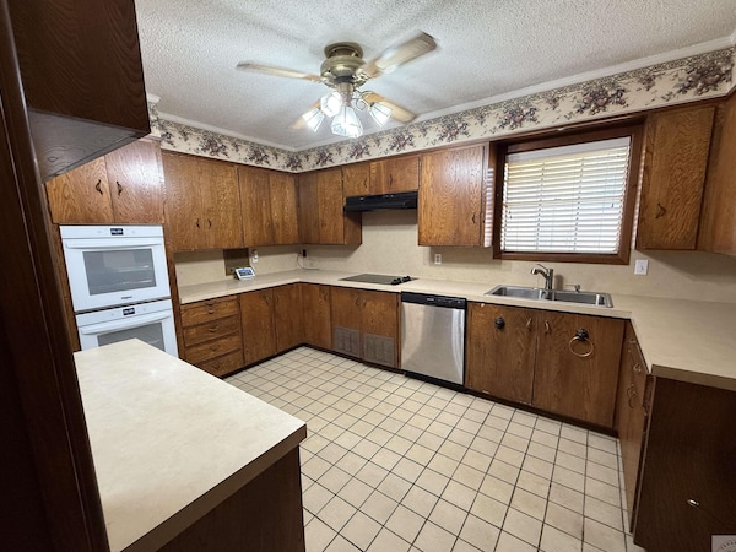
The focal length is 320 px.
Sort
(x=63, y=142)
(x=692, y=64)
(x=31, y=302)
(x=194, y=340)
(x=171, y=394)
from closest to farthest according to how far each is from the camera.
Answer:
(x=31, y=302), (x=63, y=142), (x=171, y=394), (x=692, y=64), (x=194, y=340)

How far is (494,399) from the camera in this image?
2636 millimetres

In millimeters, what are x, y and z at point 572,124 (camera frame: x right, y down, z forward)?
(1508, -1116, 2369)

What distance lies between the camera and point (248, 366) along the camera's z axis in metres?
3.36

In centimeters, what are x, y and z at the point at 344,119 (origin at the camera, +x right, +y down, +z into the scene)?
(-14, -94, 194)

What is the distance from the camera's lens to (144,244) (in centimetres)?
240

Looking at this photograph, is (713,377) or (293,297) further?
(293,297)

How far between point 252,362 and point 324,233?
1689 millimetres

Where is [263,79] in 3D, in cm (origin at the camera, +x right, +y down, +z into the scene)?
(-72, -134, 219)

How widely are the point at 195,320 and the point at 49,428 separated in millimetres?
2771

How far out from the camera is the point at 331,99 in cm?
183

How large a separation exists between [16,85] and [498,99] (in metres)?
2.91

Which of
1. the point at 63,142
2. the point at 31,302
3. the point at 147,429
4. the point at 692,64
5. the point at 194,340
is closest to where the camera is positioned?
the point at 31,302

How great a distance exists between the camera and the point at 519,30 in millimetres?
1721

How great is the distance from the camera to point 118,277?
90.3 inches

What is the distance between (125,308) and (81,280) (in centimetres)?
33

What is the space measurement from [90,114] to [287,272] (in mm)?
3879

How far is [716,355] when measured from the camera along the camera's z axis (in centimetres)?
128

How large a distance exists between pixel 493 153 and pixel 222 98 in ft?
7.40

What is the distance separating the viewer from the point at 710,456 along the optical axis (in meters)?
1.20

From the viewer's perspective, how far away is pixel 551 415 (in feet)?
7.87

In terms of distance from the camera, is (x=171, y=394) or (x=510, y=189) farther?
(x=510, y=189)

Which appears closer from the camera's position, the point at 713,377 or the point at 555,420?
the point at 713,377
